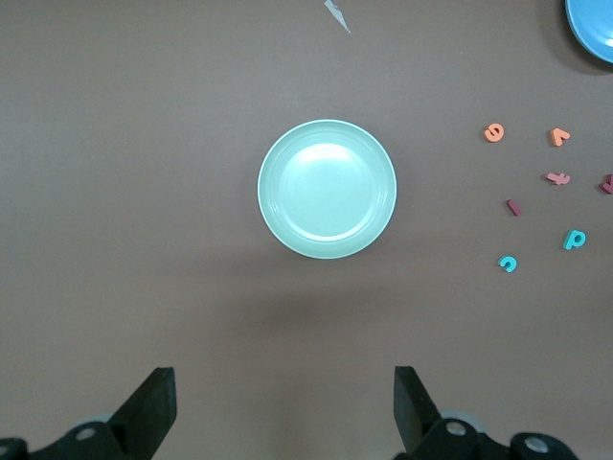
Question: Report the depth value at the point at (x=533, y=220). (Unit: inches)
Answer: Depth: 22.1 in.

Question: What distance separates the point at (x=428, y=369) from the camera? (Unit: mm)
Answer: The point at (x=428, y=369) sits about 598 mm away.

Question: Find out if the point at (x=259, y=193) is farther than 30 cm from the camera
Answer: yes

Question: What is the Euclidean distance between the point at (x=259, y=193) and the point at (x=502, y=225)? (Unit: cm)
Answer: Roughly 37.0 cm in a straight line.

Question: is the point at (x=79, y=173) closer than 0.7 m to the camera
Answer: yes

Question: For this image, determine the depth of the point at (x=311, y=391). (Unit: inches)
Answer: 23.7 in.

